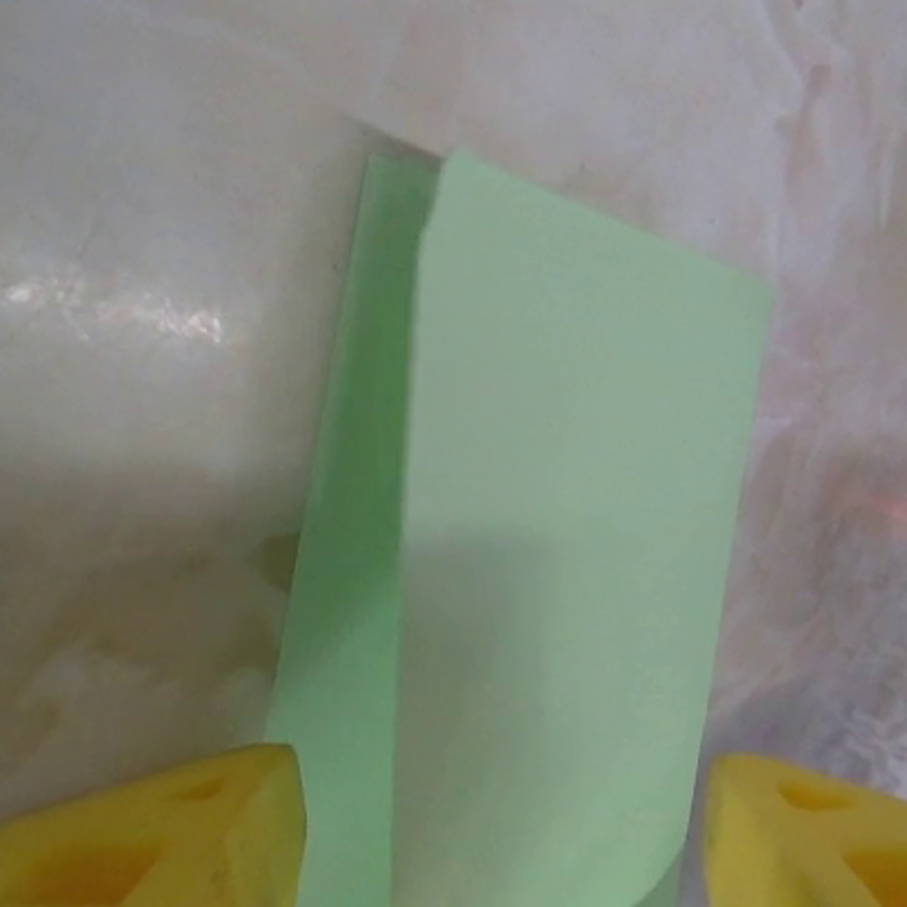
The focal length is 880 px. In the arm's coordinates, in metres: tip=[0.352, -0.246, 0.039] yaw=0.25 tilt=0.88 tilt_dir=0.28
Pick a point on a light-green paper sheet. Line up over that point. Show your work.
Light-green paper sheet: pixel (507, 599)
Going straight down, the gripper lands at: (376, 713)
Error right in the image ≈ 0.023 m
Error up in the image ≈ 0.006 m
Image right, in the arm's axes = (cos(yaw), sin(yaw)) = (cos(0.25), sin(0.25)) = (0.969, 0.247)
Image up, in the arm's axes = (-sin(yaw), cos(yaw)) = (-0.247, 0.969)
Move = error right · image right + error up · image up = 0.023 · (0.969, 0.247) + 0.006 · (-0.247, 0.969) = (0.021, 0.011) m
Goal = tip + move = (0.352, -0.246) + (0.021, 0.011) = (0.373, -0.235) m
Distance to move = √(0.021² + 0.011²) = 0.024 m
Lined up before moving (within 0.02 m)? 0.024 ≥ 0.02, so no
